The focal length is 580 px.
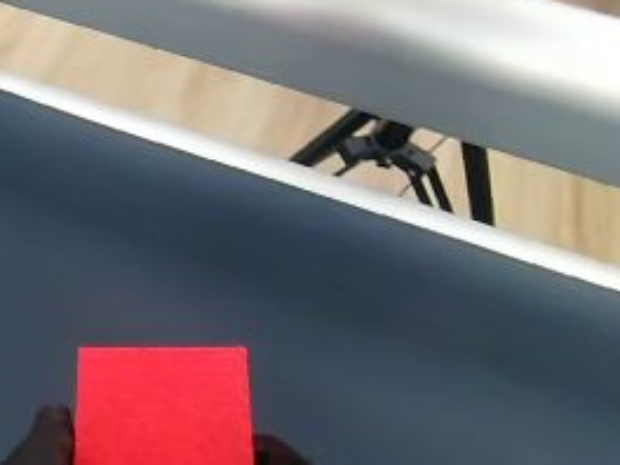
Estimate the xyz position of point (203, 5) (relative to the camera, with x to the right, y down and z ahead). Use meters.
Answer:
(-0.029, -0.062, 0.161)

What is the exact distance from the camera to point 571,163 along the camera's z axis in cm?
19.1

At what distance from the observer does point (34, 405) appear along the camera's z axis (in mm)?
180

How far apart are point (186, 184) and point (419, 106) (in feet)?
0.302

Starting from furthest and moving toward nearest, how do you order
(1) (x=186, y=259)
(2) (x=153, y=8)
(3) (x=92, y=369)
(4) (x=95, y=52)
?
1. (4) (x=95, y=52)
2. (1) (x=186, y=259)
3. (2) (x=153, y=8)
4. (3) (x=92, y=369)

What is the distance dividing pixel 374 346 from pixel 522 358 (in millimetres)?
52

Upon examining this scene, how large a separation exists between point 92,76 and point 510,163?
0.792 meters

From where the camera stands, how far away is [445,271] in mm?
241

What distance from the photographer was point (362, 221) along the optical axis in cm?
24.1

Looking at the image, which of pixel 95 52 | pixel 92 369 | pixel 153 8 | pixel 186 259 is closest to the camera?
pixel 92 369

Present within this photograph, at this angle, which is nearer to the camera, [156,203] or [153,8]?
[153,8]

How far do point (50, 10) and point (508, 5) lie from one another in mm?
128

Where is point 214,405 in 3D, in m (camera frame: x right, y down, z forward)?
(-0.020, 0.038, 0.123)

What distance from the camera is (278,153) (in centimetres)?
109.4

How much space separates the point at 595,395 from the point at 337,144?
16.24 inches

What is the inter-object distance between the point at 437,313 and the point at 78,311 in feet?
0.435

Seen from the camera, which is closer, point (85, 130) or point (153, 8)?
point (153, 8)

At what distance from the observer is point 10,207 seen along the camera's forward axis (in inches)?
8.12

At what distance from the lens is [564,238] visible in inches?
46.43

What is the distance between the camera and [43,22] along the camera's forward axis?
1.071 meters

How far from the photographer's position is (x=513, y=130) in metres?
0.184

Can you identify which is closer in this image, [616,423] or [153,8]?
[153,8]

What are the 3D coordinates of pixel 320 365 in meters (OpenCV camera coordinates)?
(0.003, 0.048, 0.214)
